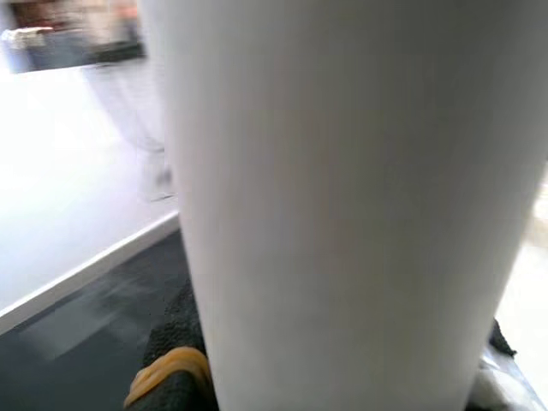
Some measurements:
The 3D distance between the spot at (190,369) and the spot at (305,373) comes to 1 in.
By my estimate, the spot at (528,63) is 2 in from the camera.
Measured in 3D, the distance from the spot at (255,353) to the spot at (323,265) is 1 in.
